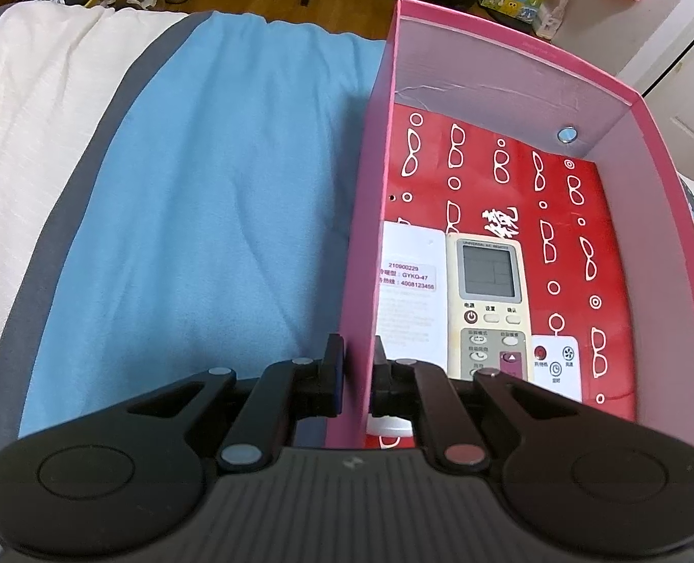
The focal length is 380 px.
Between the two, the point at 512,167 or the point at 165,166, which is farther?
the point at 512,167

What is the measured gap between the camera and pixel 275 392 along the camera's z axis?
85mm

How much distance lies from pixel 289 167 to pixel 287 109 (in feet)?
0.19

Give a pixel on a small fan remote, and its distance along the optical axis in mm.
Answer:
(555,356), 215 mm

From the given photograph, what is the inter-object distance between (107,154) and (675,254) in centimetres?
40.1

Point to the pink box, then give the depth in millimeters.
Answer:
(514, 63), 223 millimeters

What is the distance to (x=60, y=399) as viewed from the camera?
0.17 m

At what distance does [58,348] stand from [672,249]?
1.298 feet

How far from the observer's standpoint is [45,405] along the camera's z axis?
165 mm

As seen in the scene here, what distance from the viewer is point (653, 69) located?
2.749ft

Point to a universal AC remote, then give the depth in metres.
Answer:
[489,297], 0.220 metres

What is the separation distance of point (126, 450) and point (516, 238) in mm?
258

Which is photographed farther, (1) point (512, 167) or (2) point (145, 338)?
(1) point (512, 167)

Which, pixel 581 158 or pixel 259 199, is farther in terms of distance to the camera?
pixel 581 158

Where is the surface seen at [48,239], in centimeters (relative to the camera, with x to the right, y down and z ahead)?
(-19.8, -2.5, 19.7)

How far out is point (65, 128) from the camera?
0.23 m

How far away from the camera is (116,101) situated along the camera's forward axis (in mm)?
243

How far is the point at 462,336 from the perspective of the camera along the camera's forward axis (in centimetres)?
20.9

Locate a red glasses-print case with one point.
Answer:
(570, 246)

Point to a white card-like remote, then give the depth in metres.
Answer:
[410,282], 0.214 metres

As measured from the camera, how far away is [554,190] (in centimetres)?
26.6

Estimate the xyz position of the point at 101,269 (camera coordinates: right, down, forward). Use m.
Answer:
(-0.150, -0.005, 0.201)
